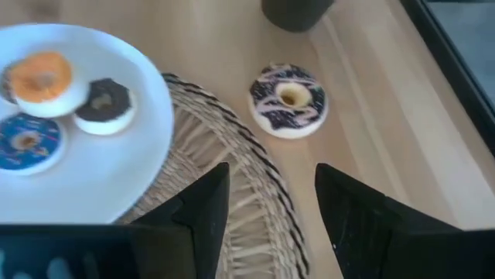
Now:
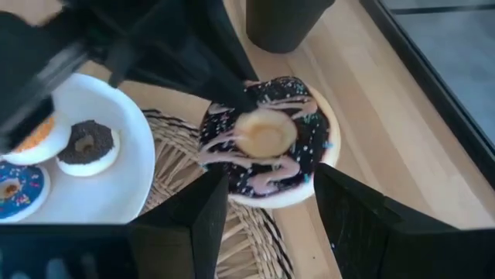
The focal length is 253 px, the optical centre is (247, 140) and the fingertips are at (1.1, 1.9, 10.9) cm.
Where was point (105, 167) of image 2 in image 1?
[122, 127]
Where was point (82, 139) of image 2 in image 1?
[99, 98]
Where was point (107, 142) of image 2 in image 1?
[124, 102]
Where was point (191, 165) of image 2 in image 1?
[208, 133]
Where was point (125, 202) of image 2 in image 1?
[141, 164]
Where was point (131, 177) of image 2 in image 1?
[148, 139]
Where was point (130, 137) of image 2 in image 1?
[147, 99]
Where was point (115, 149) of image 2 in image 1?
[132, 109]
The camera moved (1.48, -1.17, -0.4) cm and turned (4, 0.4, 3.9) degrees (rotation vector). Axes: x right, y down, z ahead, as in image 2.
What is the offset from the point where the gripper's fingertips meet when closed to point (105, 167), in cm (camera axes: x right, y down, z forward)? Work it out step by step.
Same point in image 1: (122, 127)
Lens distortion: small
Without the rotation = (122, 127) rotated by (-4, -0.4, -3.9) degrees = (120, 153)
Shift in x = 120 − 105 = 15 px
Pixels from centre = 120 − 247 = -127 px
Depth = (focal length × move right − pixels from centre × move ahead) ÷ shift = (253 × 1.48 − (-127) × (-0.4)) ÷ 15 = (374.44 − 50.8) ÷ 15 = 323.64 ÷ 15 = 21.6 cm
Right of the camera ≈ -12.3 cm
Down from the camera ≈ 2.4 cm
Offset = (right, down, depth) − fingertips = (-12.3, 2.4, 21.6) − (1.1, 1.9, 10.9) = (-13.4, 0.5, 10.7) cm
Between the fingers? no
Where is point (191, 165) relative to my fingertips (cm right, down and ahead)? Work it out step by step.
Same point in image 1: (208, 133)
Lens distortion: small
Without the rotation = (208, 133) rotated by (-4, -0.4, -3.9) degrees = (206, 153)
Shift in x = 206 − 191 = 15 px
Pixels from centre = 206 − 247 = -41 px
Depth = (focal length × move right − pixels from centre × move ahead) ÷ shift = (253 × 1.48 − (-41) × (-0.4)) ÷ 15 = (374.44 − 16.4) ÷ 15 = 358.04 ÷ 15 = 23.9 cm
Right of the camera = (x − centre x) × depth ÷ focal length = (191 − 247) × 23.9 ÷ 253 = -5.3 cm
Down from the camera = (y − centre y) × depth ÷ focal length = (165 − 140) × 23.9 ÷ 253 = 2.4 cm
Offset = (right, down, depth) − fingertips = (-5.3, 2.4, 23.9) − (1.1, 1.9, 10.9) = (-6.4, 0.5, 13.0) cm
Between the fingers? no
